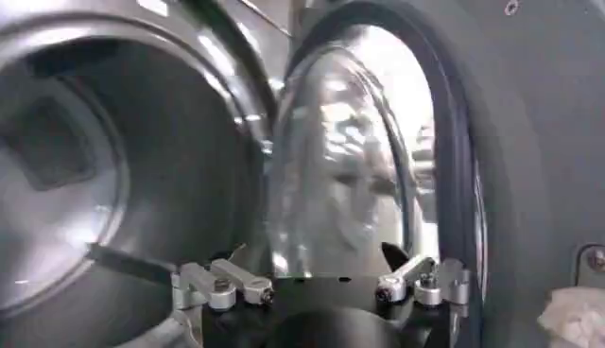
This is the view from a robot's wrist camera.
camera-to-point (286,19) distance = 0.636 metres.
